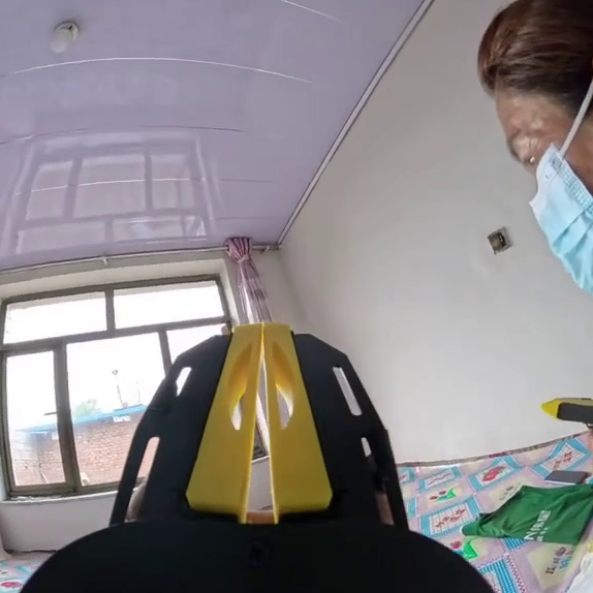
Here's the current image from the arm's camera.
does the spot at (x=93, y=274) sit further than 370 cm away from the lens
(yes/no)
No

